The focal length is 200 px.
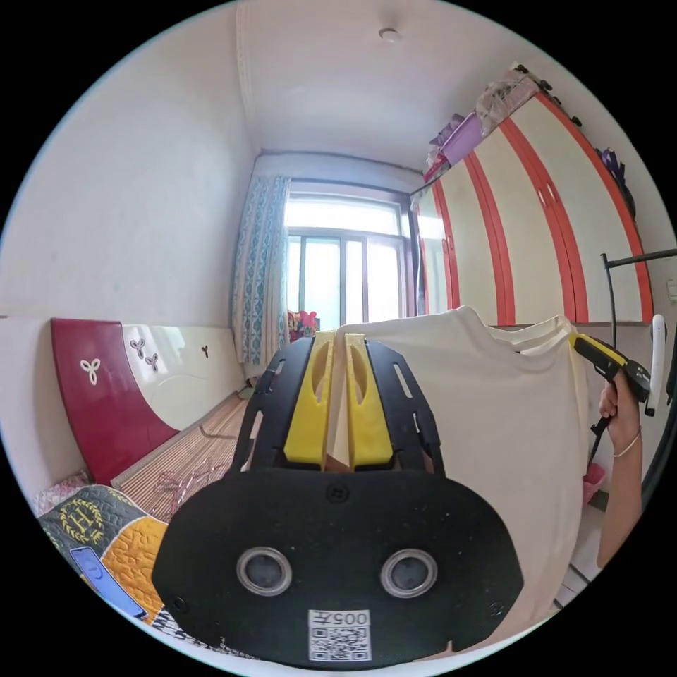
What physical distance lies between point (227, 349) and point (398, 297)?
2.53 metres

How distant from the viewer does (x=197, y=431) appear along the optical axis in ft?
3.63

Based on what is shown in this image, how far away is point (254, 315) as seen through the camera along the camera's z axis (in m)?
2.27

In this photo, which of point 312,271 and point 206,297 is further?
point 312,271

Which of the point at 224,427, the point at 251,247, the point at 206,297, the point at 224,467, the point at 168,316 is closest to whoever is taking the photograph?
the point at 224,467

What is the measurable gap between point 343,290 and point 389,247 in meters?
1.10

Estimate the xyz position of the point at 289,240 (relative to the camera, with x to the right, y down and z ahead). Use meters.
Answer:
(-0.750, -1.508, 2.651)

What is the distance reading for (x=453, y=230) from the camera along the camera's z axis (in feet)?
5.41

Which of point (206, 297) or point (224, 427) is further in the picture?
point (206, 297)

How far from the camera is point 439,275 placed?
77.54 inches

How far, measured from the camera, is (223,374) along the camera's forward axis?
5.849 feet

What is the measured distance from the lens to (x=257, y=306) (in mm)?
2271

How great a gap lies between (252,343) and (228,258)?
1.11 metres

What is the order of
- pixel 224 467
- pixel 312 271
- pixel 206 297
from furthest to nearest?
1. pixel 312 271
2. pixel 206 297
3. pixel 224 467

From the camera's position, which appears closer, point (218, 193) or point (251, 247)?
point (218, 193)

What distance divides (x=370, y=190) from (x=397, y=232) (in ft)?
2.65

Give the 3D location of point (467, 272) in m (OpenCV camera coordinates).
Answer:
(1.170, -0.643, 1.542)

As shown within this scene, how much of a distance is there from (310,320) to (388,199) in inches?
93.44

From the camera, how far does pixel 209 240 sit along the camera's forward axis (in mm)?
1584

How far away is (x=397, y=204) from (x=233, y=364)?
11.326ft

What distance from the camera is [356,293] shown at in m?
2.90

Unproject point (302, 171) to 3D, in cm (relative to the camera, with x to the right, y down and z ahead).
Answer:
(-56.2, -251.5, 224.3)

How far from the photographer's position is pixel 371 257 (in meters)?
2.93
